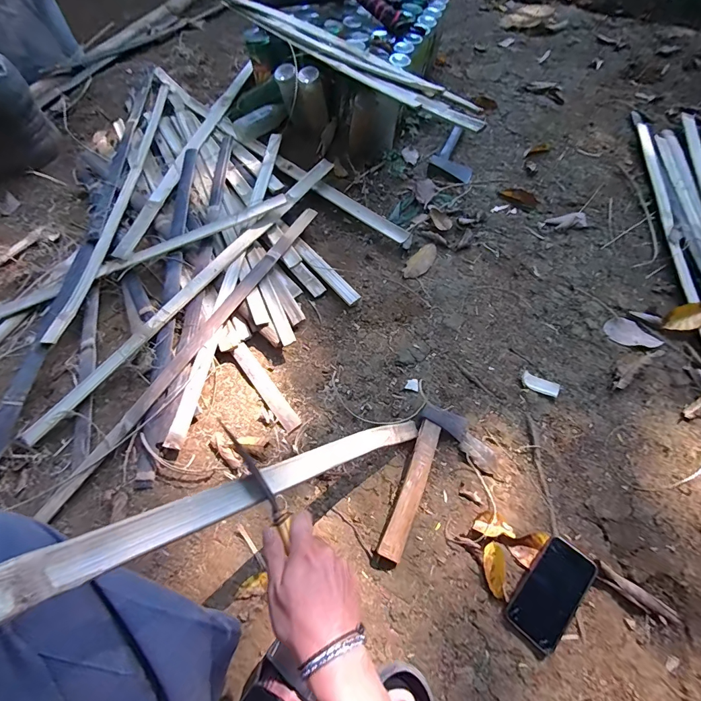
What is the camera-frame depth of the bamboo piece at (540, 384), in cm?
74.4
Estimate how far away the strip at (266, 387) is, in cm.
75.7
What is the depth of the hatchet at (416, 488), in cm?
65.6
